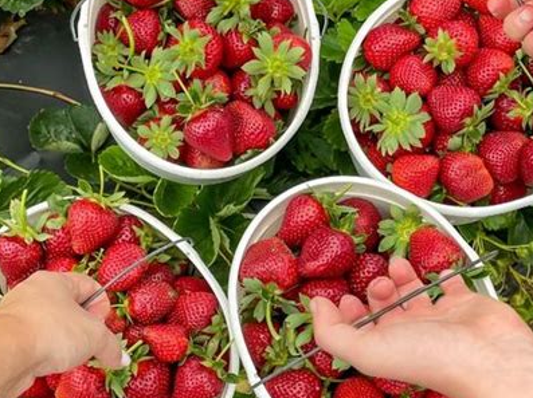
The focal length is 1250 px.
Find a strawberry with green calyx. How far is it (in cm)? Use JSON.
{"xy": [19, 244], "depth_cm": 88.0}
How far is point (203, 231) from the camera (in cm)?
98.1
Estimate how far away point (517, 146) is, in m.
0.91
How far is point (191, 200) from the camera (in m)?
0.97
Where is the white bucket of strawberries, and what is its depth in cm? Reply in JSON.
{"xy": [325, 386], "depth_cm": 88.7}
